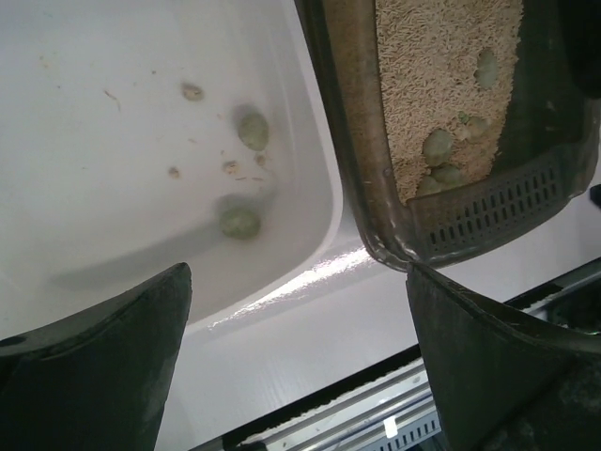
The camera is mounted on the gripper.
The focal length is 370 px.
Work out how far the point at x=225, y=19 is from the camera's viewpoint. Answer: about 294 millimetres
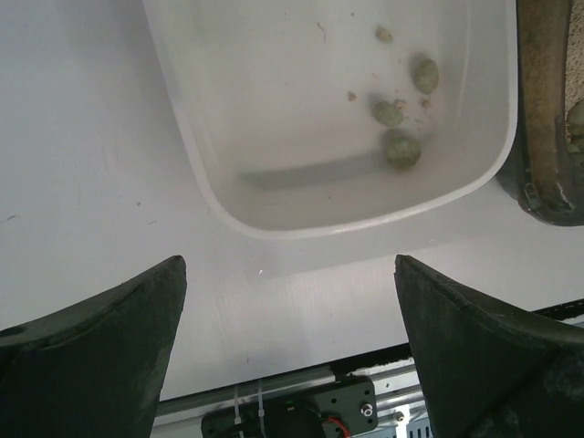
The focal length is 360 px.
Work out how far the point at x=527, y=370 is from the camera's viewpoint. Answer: about 65 millimetres
